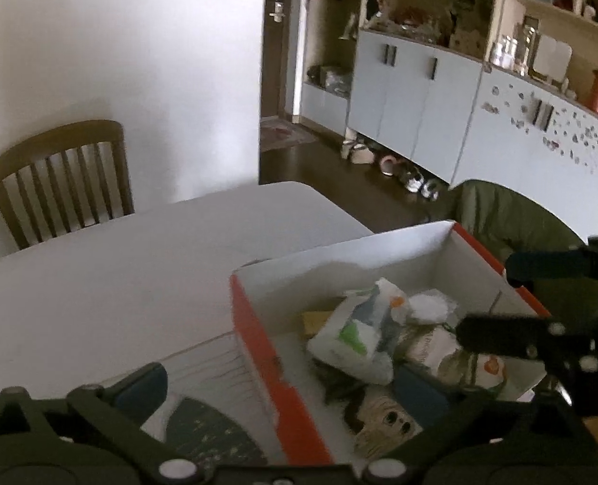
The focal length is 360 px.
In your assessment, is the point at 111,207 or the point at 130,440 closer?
the point at 130,440

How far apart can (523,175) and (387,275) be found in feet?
5.288

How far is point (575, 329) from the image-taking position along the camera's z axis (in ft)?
0.334

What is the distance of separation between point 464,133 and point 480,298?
173.2 cm

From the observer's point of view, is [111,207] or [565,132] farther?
[565,132]

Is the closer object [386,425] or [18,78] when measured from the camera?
[386,425]

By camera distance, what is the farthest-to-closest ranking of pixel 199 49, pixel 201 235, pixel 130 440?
pixel 199 49 > pixel 201 235 > pixel 130 440

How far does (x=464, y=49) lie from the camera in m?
1.733

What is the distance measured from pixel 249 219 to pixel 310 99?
258.5cm

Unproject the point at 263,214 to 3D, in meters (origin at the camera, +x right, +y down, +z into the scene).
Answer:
(-0.055, -0.044, 0.561)

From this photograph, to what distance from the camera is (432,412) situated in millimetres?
98

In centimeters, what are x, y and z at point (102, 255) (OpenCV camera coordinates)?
(-28.0, 1.3, 45.4)

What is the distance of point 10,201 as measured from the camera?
30.99 inches

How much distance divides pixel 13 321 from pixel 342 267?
1.383 feet

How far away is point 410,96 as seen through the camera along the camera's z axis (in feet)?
6.650

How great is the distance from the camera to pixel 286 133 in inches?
111.46

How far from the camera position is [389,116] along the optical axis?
2.227m

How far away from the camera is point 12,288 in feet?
1.266

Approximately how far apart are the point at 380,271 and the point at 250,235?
0.208 meters

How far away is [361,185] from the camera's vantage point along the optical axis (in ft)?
7.439

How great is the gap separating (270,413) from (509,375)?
0.882 feet

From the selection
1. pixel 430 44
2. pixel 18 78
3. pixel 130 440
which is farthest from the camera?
pixel 430 44

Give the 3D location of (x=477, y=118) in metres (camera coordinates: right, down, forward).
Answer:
(0.969, -0.699, 1.685)
